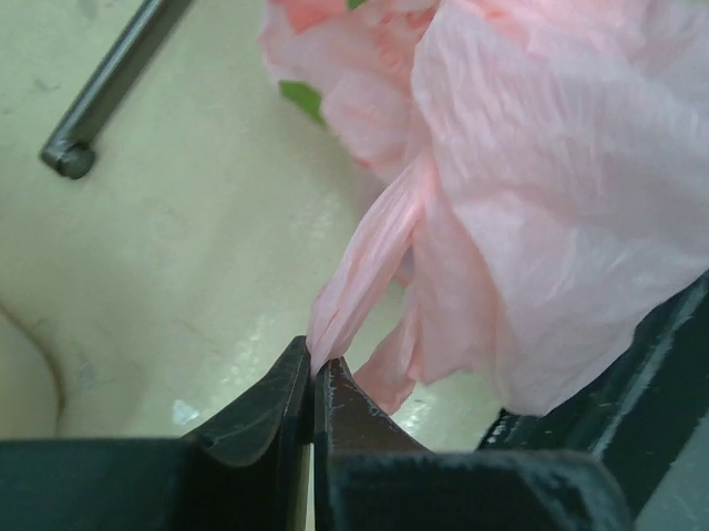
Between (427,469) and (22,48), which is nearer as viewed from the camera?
(427,469)

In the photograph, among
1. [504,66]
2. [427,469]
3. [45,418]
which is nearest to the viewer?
[427,469]

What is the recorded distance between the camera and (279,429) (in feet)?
0.256

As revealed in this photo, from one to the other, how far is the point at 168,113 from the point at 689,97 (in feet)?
0.919

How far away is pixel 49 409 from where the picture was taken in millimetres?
288

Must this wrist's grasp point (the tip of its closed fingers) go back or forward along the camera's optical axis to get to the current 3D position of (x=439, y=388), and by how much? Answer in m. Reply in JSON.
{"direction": "forward", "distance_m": 0.169}

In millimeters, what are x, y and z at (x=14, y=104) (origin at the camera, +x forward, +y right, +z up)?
(302, -221, 105)

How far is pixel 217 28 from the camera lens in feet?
0.999

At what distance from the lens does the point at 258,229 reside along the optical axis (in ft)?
1.014

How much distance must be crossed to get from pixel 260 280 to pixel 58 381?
0.495 feet

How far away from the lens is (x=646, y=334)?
0.312m

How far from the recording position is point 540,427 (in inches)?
12.39

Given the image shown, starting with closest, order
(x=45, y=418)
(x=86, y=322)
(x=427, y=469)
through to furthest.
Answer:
1. (x=427, y=469)
2. (x=45, y=418)
3. (x=86, y=322)

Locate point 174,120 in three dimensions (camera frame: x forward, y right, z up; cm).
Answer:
(30.5, -11.7, 9.4)

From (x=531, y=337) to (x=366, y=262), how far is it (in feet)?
0.181

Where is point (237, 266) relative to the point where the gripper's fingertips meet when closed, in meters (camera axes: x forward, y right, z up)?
(0.161, -0.065, 0.025)

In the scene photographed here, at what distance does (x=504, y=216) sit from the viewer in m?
0.137

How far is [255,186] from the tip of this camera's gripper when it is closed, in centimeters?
18.6

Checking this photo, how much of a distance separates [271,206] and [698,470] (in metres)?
0.330

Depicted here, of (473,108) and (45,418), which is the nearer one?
(473,108)

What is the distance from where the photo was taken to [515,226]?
0.138 metres

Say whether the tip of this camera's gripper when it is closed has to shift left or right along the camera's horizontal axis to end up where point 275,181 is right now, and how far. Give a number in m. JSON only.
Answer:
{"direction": "left", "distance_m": 0.040}

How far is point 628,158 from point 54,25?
1.125ft

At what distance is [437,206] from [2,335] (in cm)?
27.7

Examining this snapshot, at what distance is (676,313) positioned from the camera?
1.022 ft

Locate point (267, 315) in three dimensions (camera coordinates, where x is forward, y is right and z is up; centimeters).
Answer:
(31.1, -5.7, -3.3)
